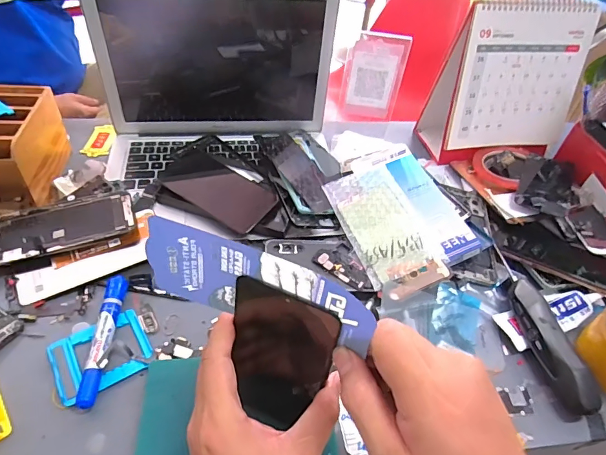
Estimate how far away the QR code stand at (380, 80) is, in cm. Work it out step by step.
Edge pixels: (383, 32), (361, 118)
Physical size parallel to the image plane ≈ 12.6 cm
Size in the image = √((383 − 361)² + (118 − 32)²) = 89 px
Focal length ≈ 410 px
Depth = focal length × physical size ÷ size in the image = 410 × 12.6 ÷ 89 = 58.0 cm
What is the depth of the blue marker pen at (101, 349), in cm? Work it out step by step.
Edge pixels: (120, 275), (82, 409)
Physical size parallel to the image plane ≈ 13.5 cm
Size in the image = √((120 − 82)² + (409 − 275)²) = 139 px
Depth = focal length × physical size ÷ size in the image = 410 × 13.5 ÷ 139 = 39.8 cm
